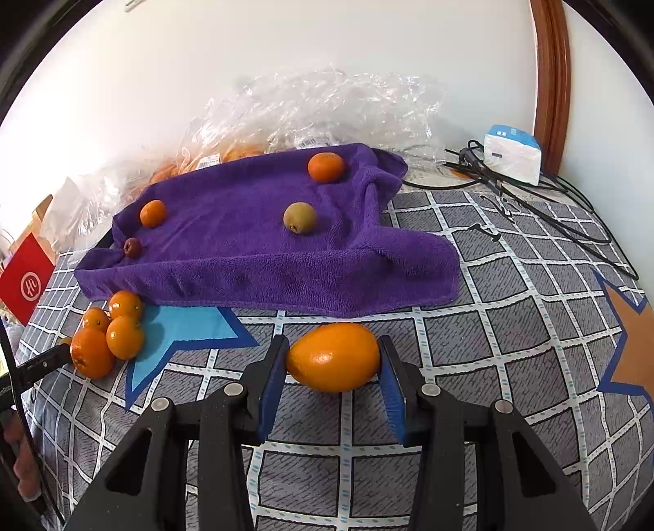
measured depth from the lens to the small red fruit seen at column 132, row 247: 0.214 m.
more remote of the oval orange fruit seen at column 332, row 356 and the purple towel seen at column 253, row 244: The purple towel.
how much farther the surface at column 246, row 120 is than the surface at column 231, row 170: 0.051 m.
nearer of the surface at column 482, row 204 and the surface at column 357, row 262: The surface at column 357, row 262.
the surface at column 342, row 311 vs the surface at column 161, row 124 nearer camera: The surface at column 342, row 311.
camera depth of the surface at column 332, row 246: 0.188 m.
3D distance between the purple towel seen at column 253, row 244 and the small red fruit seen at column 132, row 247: 0.154 m.
